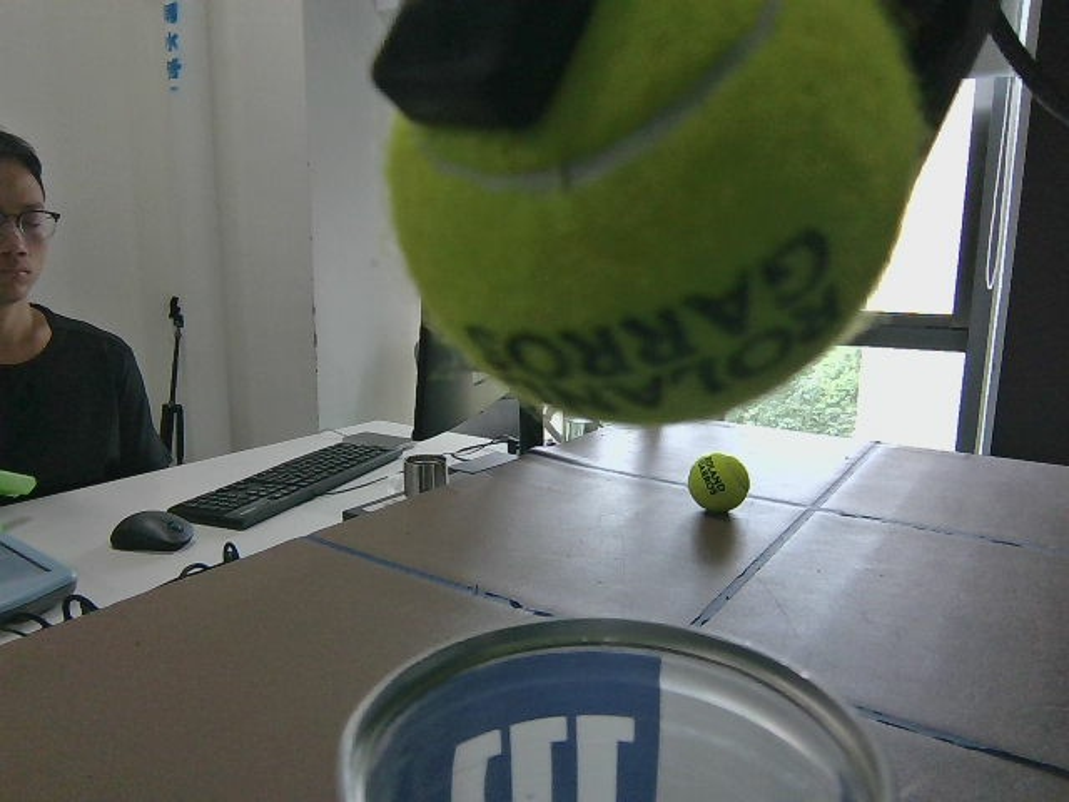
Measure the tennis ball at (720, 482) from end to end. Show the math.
True size ≈ 6.6 cm
Endpoints: (689, 482), (749, 482)
Size in the image = 749 − 689 = 60 px
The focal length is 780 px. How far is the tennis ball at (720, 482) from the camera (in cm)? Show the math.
Distance = focal length × true size / size in the image = 780 × 6.6 / 60 = 85.8 cm
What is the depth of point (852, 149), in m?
0.131
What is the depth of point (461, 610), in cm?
62.9
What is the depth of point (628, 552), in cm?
75.7
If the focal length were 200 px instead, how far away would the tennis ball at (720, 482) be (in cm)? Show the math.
Distance = focal length × true size / size in the image = 200 × 6.6 / 60 = 22.0 cm
